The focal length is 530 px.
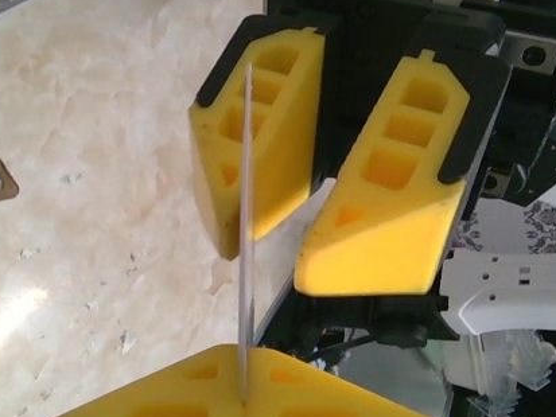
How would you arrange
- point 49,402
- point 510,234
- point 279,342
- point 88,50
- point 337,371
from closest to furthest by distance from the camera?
1. point 49,402
2. point 88,50
3. point 279,342
4. point 337,371
5. point 510,234

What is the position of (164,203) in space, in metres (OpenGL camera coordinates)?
(-0.082, 0.004, -0.381)

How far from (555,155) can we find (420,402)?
0.491 metres

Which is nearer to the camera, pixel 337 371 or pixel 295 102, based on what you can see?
pixel 295 102

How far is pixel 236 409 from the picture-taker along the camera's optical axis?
0.070 meters

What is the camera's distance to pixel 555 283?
1.374ft

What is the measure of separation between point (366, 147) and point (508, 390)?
625 millimetres

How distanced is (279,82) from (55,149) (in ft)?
0.691

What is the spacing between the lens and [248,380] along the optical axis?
78 millimetres

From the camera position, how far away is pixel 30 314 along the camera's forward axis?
0.939 feet

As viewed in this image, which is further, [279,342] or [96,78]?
[279,342]

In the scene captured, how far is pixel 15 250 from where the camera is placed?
0.278 metres

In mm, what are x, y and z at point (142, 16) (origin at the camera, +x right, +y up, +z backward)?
(-97, 136, -364)

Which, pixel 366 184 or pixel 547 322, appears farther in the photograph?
pixel 547 322

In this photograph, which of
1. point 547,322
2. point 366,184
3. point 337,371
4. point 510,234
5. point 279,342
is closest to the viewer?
point 366,184

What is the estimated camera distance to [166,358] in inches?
14.91

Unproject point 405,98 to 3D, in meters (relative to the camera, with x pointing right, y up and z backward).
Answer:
(0.031, 0.027, -0.132)

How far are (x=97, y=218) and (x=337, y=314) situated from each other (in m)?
0.286

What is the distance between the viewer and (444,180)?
11.6 centimetres

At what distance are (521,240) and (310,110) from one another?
0.669m

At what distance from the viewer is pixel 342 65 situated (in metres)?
0.166

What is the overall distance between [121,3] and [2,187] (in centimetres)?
17.7

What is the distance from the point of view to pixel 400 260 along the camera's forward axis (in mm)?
123
